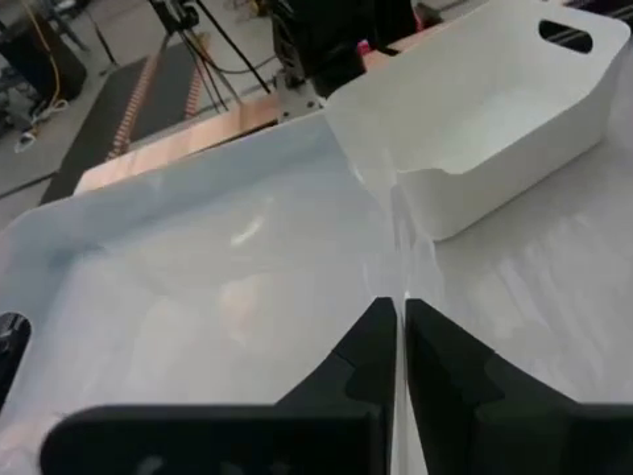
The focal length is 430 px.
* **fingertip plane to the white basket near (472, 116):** 31.9 cm.
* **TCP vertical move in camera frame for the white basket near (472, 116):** Up.
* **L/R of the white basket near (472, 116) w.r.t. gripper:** Right.
